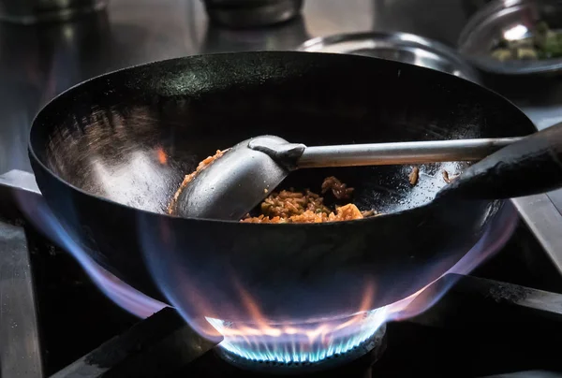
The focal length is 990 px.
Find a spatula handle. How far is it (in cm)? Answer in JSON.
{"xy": [400, 152], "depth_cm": 70.4}
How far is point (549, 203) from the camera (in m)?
0.81
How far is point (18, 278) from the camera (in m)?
0.74
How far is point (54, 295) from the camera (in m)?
0.82
